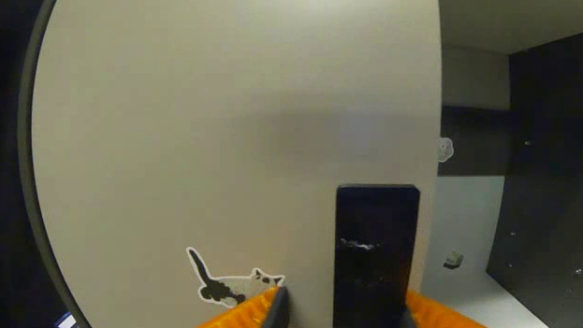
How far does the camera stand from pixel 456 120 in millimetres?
372

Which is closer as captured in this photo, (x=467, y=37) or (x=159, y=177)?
(x=159, y=177)

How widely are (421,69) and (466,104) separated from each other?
322mm

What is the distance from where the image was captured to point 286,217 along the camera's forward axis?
0.13 metres

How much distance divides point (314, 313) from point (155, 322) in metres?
0.11

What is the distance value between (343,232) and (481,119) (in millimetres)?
382

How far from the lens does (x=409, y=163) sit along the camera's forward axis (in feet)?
0.39

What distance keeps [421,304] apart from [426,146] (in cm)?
8.0

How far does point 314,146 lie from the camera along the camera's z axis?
12.4 cm

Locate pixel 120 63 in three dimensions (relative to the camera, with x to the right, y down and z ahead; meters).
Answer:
(-0.092, -0.058, 0.131)

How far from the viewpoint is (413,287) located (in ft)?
0.41

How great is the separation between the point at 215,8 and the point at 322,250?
5.41 inches

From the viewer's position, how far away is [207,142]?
131mm

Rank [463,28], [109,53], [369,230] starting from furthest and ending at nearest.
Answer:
[463,28] > [109,53] > [369,230]

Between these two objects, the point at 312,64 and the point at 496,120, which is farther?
the point at 496,120

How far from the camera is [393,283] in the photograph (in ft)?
0.33

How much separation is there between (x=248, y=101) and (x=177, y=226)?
0.256 feet

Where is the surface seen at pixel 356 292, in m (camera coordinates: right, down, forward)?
(0.023, 0.057, 0.104)

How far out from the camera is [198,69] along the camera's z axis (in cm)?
12.6

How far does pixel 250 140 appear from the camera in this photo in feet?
0.42

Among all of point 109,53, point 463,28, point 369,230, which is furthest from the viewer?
point 463,28

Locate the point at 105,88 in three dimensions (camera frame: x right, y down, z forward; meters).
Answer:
(-0.102, -0.045, 0.134)
